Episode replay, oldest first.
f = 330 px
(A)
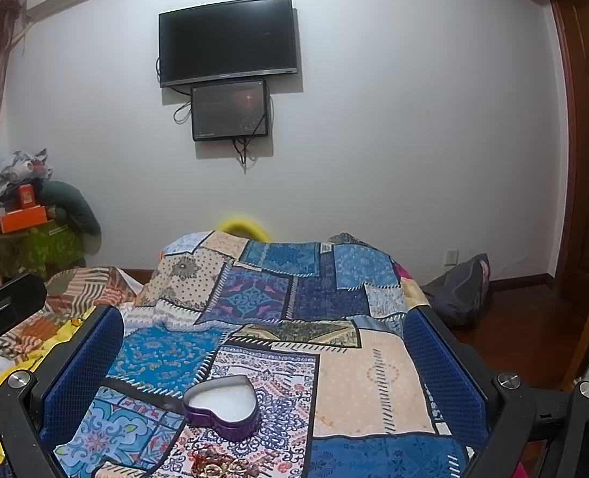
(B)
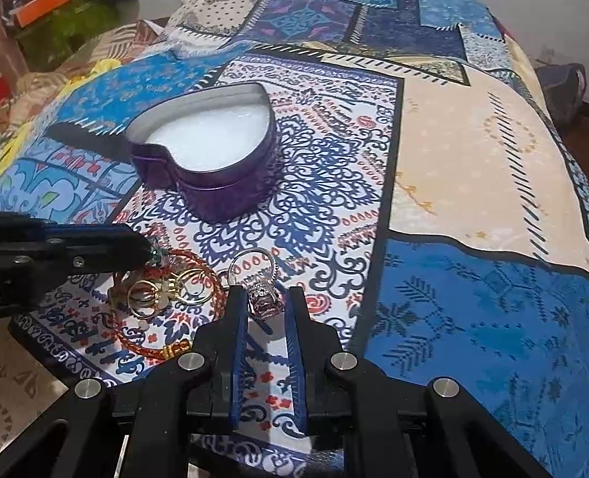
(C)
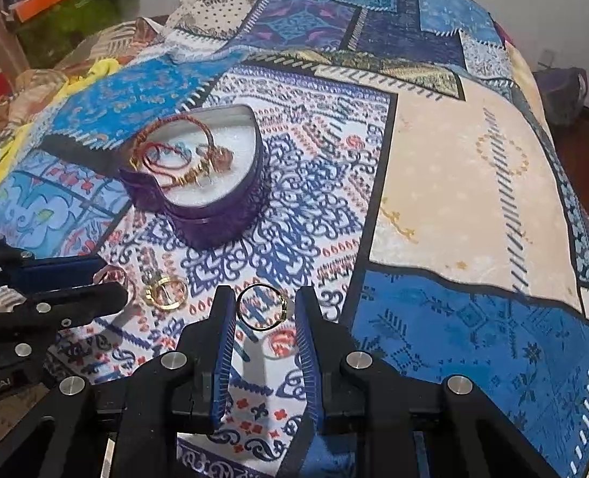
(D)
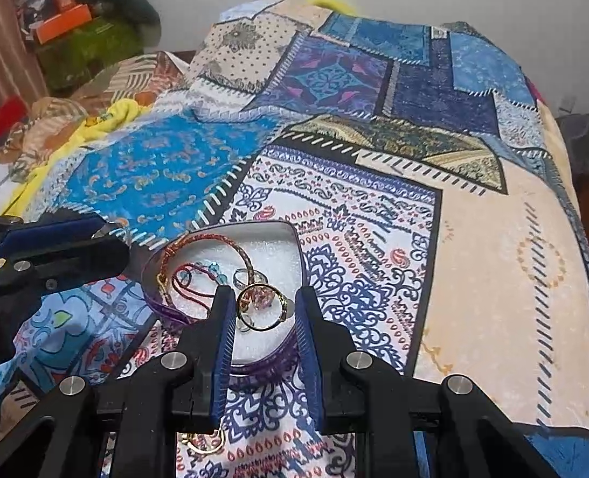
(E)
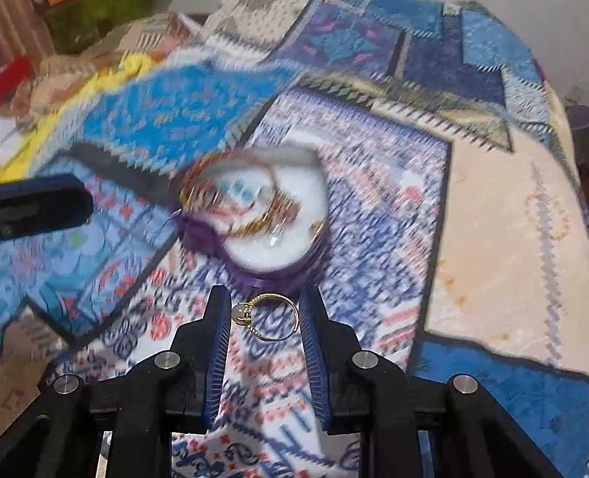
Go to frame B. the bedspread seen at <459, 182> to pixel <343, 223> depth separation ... 0.1 ft
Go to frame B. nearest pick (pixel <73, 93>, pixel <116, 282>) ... pixel <116, 282>
